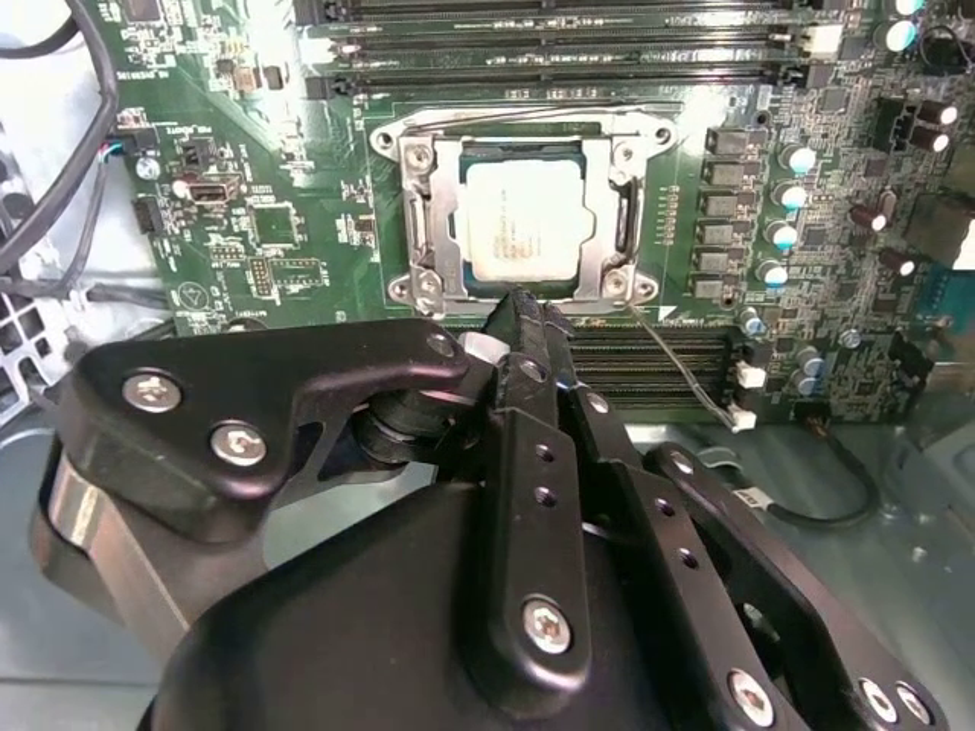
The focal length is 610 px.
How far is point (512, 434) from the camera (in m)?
0.09
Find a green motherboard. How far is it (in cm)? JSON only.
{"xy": [712, 168], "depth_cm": 20.1}
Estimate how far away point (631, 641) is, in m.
0.07
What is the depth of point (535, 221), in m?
0.21
